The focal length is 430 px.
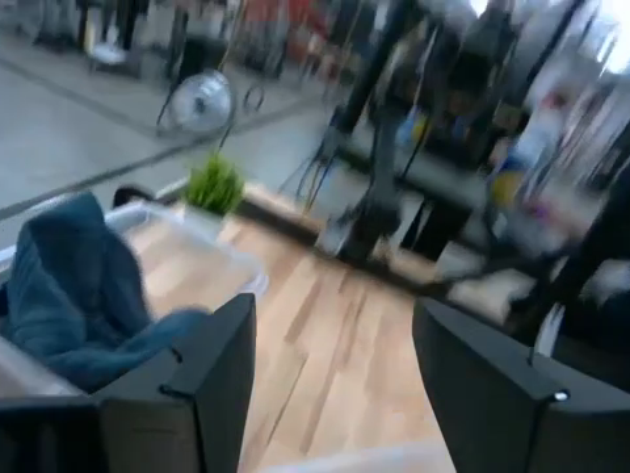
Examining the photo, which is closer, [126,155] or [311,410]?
[311,410]

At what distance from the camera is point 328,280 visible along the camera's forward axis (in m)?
0.70

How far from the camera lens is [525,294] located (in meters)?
0.81

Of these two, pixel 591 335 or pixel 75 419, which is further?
pixel 591 335

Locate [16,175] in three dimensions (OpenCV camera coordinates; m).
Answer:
(-1.603, -0.328, 2.215)

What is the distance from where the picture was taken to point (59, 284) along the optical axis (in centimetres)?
35.0

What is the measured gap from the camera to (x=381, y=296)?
695mm

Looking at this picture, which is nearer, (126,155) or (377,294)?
(377,294)

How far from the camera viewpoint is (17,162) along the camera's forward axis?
232.4cm

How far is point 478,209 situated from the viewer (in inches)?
39.02

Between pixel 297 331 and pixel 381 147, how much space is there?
1.253 ft

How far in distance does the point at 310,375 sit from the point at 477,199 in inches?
27.21

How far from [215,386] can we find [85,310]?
0.37m

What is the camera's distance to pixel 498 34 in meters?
0.54

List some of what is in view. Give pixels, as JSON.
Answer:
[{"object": "blue hat", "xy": [75, 296]}]

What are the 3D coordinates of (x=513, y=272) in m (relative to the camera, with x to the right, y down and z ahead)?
(0.370, 0.067, 0.801)

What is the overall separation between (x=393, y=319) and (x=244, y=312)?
58.7cm

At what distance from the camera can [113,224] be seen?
1.517ft
